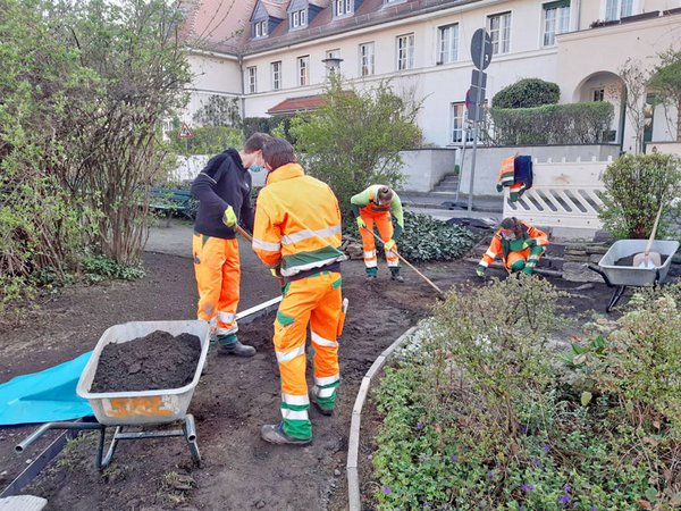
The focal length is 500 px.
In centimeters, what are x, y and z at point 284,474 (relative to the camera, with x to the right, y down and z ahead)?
(-32, 125, 285)

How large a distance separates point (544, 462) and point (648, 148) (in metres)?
12.5

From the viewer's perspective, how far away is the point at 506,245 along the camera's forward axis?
6.66m

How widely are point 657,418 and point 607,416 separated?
15.6 inches

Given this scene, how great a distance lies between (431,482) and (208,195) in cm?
275

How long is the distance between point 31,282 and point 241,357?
2.93m

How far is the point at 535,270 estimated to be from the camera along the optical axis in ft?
22.9

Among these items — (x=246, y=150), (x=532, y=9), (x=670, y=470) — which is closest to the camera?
(x=670, y=470)

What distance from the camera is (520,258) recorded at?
662cm

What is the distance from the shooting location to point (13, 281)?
4.80 metres

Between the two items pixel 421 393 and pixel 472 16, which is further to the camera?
pixel 472 16

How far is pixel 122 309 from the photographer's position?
219 inches

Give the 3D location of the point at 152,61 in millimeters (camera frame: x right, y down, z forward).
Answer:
(-2144, -2208, 5695)

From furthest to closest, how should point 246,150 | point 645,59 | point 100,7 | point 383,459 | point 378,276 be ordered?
point 645,59 > point 378,276 > point 100,7 > point 246,150 > point 383,459

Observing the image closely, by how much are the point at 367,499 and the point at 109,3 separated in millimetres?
5735

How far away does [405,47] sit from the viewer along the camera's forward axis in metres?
23.4

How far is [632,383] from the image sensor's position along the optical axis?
2566mm

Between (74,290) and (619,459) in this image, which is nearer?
(619,459)

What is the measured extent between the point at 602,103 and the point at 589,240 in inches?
346

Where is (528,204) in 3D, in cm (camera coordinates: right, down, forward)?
(320, -86, 850)

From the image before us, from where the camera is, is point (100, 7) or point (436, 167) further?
point (436, 167)

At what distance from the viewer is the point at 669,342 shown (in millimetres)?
2484

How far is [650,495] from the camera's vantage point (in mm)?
2215
